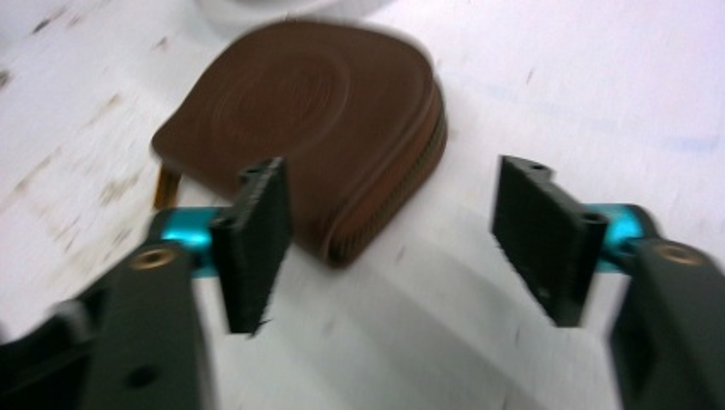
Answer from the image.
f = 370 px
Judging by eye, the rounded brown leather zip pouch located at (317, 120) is 12.2 cm from the camera.
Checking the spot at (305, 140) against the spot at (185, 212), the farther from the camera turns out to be the spot at (305, 140).
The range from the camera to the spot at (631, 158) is 11.8 cm.
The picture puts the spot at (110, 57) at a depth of 25.2 cm.
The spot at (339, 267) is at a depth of 12.5 cm.
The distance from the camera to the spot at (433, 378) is 10.3 cm.
